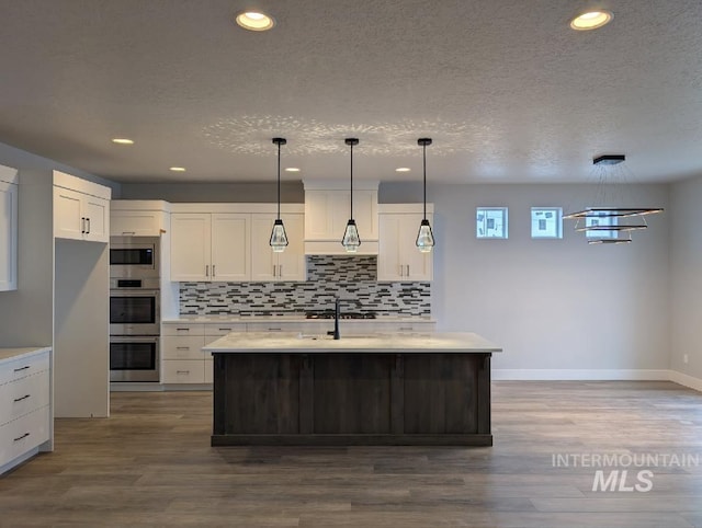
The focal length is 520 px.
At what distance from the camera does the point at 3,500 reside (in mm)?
3336

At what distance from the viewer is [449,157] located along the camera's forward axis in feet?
16.9

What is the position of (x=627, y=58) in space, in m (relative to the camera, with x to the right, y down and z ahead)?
(1.45, -1.07, 2.70)

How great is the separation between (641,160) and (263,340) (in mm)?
4232

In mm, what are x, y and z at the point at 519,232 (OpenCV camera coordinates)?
(2265, -421, 6953)

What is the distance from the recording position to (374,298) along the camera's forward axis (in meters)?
6.92

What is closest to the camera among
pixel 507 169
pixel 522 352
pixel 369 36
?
pixel 369 36

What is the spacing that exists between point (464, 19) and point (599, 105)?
1706mm

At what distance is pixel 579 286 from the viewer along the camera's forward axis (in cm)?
695

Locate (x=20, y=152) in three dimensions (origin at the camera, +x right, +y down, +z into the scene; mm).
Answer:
(-3149, -1060, 4922)

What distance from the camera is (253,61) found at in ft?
9.04

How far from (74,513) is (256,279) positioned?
3.71m

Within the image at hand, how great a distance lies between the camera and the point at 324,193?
21.1 ft

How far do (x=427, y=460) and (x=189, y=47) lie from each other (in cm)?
329

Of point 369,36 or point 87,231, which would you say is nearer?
point 369,36

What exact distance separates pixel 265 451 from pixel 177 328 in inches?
105

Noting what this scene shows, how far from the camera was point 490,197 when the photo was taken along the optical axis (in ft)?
22.8

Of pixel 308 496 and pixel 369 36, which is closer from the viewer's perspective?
pixel 369 36

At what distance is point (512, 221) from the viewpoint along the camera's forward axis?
6.96 meters

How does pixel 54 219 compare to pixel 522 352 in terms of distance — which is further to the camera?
pixel 522 352

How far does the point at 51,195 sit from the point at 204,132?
1.37 meters

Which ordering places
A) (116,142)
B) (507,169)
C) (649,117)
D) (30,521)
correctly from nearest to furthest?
(30,521)
(649,117)
(116,142)
(507,169)

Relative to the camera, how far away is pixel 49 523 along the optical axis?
3039 millimetres
